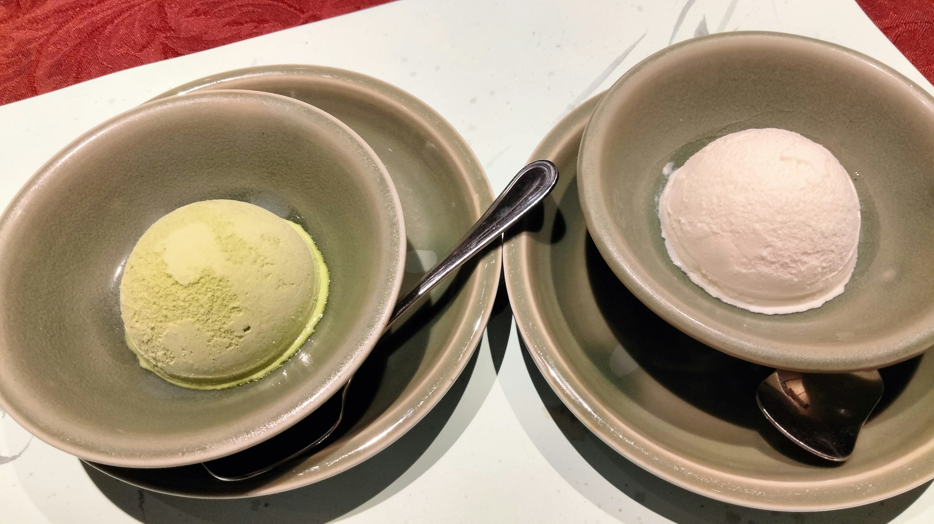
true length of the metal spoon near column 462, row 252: 5 inches
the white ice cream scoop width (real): 2 inches
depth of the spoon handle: 7 inches
